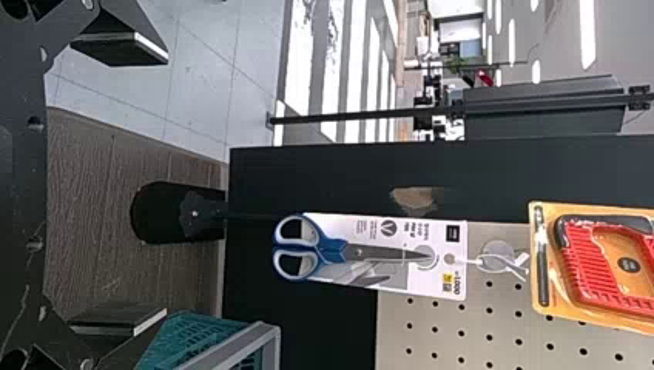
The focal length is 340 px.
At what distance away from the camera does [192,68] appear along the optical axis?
1.547 metres

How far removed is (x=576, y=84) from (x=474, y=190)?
3.940ft

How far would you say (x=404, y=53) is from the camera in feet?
15.890

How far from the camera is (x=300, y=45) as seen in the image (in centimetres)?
238.8

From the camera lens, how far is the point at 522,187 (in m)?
0.406

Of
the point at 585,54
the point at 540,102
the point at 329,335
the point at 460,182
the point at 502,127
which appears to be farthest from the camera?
the point at 585,54

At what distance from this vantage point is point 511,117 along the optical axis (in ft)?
4.552

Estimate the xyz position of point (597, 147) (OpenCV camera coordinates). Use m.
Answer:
(0.316, -0.043, 0.386)

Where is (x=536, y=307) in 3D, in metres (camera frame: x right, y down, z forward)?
(0.176, 0.104, 0.279)

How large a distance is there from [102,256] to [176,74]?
1.296m

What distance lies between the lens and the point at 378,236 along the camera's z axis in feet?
1.138

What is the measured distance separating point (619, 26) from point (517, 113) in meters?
2.025

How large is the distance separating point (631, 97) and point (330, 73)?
2.143m

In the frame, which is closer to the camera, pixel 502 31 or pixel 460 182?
pixel 460 182

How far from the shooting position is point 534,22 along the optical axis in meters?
3.679

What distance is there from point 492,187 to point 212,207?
0.398 meters

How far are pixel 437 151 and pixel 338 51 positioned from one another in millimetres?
2918

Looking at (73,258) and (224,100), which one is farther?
(224,100)

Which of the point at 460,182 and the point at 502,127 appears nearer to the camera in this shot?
the point at 460,182

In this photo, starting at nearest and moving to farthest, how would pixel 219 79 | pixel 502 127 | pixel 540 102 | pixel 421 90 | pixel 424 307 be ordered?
pixel 424 307
pixel 540 102
pixel 502 127
pixel 219 79
pixel 421 90

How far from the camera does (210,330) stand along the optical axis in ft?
1.347

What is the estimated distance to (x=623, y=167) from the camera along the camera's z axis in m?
0.374

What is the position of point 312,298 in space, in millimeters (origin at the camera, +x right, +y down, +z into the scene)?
(-22, 168, 487)
